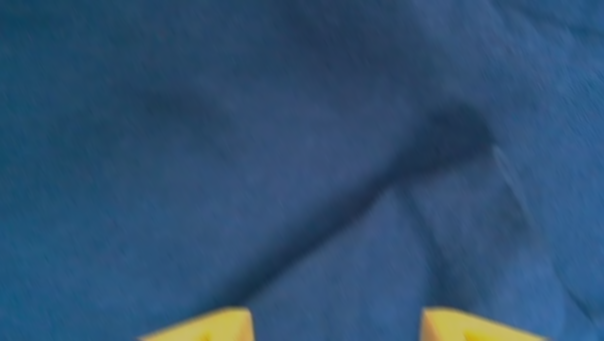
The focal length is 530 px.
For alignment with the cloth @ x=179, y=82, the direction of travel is left.
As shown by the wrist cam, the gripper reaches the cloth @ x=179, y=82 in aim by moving up.
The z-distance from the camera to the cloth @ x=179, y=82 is 128 mm.
